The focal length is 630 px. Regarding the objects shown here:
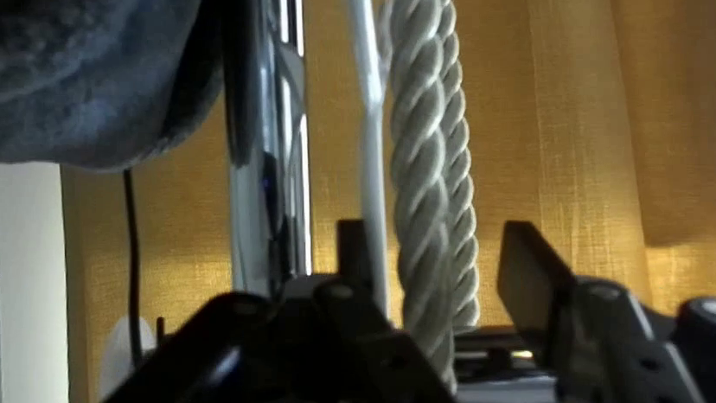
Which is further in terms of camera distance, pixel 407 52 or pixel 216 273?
pixel 216 273

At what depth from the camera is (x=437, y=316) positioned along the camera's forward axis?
147 millimetres

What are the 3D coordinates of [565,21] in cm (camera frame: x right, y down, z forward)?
(23.1, -20.3, 72.5)

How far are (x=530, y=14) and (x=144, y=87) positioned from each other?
0.656 m

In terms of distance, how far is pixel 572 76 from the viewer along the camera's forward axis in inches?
28.53

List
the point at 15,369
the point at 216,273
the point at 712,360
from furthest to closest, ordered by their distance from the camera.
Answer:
the point at 15,369
the point at 216,273
the point at 712,360

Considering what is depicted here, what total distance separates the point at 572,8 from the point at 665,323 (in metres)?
0.671

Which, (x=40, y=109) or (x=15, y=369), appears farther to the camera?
(x=15, y=369)

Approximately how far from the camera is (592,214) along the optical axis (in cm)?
71.8

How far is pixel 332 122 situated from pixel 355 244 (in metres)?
0.661

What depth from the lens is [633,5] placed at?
2.605 ft

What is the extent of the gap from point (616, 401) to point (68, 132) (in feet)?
0.396

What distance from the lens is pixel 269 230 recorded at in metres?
0.181

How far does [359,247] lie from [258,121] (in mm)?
57

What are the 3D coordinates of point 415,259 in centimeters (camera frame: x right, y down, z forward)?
(1.3, 1.3, 14.6)

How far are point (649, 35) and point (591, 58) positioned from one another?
113 millimetres

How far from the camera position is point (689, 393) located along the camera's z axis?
9.3cm

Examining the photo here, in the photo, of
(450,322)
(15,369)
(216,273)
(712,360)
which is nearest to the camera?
(712,360)

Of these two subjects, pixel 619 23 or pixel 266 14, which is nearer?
pixel 266 14

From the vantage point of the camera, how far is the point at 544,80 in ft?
2.386

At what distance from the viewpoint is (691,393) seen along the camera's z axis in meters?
0.093

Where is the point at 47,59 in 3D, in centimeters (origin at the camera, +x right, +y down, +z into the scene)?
(-5.6, -2.6, 11.1)

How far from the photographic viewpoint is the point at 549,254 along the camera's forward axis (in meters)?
0.145
